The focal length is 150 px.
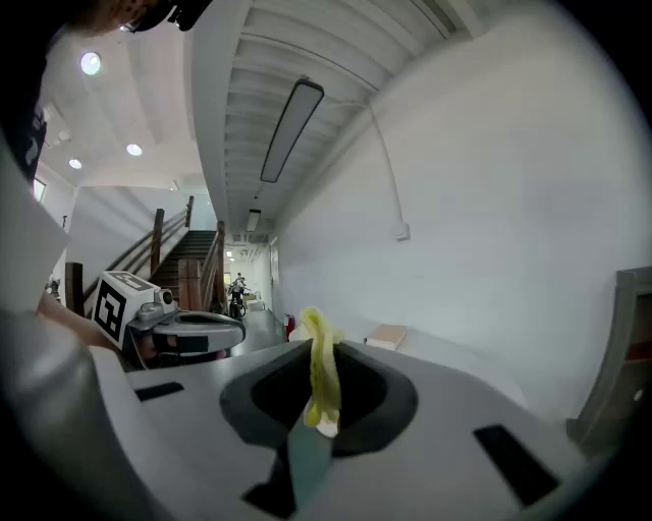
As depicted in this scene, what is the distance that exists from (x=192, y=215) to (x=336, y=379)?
6.071 metres

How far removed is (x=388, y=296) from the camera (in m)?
0.929

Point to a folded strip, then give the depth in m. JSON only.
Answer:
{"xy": [323, 369], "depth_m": 0.086}

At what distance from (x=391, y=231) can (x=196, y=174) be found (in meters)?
5.209

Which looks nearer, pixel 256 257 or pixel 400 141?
pixel 400 141

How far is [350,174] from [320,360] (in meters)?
1.404

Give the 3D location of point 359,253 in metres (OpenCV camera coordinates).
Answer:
(0.248, -0.070, 1.163)

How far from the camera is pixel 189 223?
382.6cm

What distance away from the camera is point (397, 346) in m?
0.605

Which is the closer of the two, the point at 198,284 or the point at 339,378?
the point at 339,378

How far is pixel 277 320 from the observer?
375.3 cm

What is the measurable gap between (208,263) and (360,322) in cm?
192.8

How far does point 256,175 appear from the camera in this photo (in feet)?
6.330

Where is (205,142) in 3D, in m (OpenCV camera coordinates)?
(-1.144, -1.135, 1.003)

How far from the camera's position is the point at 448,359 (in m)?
0.445

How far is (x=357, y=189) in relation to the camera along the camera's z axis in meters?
1.154

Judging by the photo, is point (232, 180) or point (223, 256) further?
point (223, 256)

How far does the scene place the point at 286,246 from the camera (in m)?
2.850
